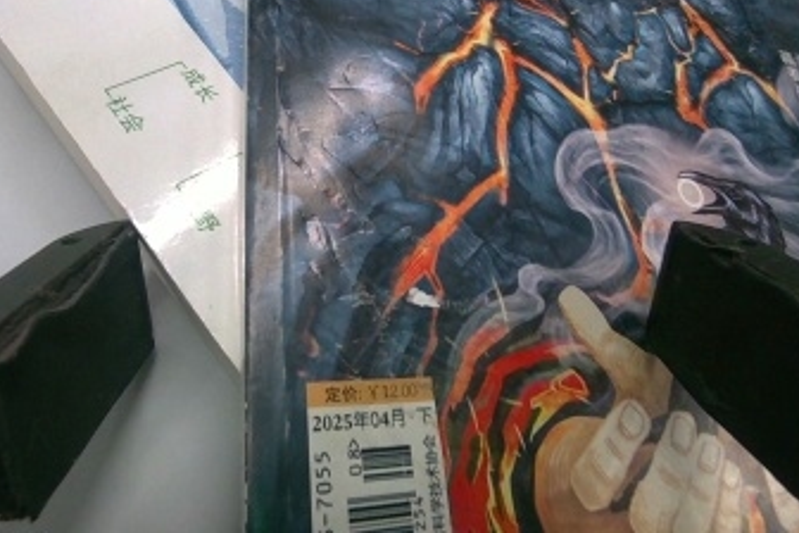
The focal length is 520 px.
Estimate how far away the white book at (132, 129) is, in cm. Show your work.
True size ≈ 3.2 cm
Endpoints: (83, 167), (217, 64)
Size in the image = √((217 - 83)² + (167 - 64)²) = 169 px
Distance from the camera = focal length · true size / size in the image = 520 · 3.2 / 169 = 9.8 cm
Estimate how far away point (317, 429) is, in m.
0.076
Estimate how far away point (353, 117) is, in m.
0.099
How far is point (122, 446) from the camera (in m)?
0.089
